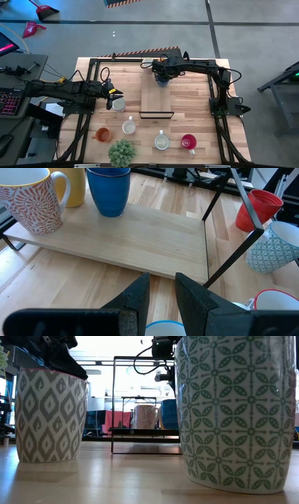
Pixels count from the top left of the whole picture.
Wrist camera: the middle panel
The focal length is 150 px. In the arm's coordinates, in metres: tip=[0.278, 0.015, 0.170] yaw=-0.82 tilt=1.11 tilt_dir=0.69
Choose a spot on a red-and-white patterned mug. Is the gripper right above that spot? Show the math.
Red-and-white patterned mug: pixel (28, 196)
Spot straight below the gripper: (150, 321)
Gap right in the image ≈ -0.193 m
Gap up in the image ≈ 0.157 m
Image right, in the arm's axes = (cos(yaw), sin(yaw)) = (cos(-0.82), sin(-0.82)) = (0.682, -0.731)
Image up, in the arm's axes = (-sin(yaw), cos(yaw)) = (0.731, 0.682)
Move = gap right · image right + gap up · image up = -0.193 · (0.682, -0.731) + 0.157 · (0.731, 0.682) = (-0.017, 0.248) m
New position = tip + move = (0.278, 0.015) + (-0.017, 0.248) = (0.261, 0.263) m
Distance to move = √((-0.017)² + 0.248²) = 0.249 m
Lined up (within 0.02 m)? 0.249 ≥ 0.02, so no
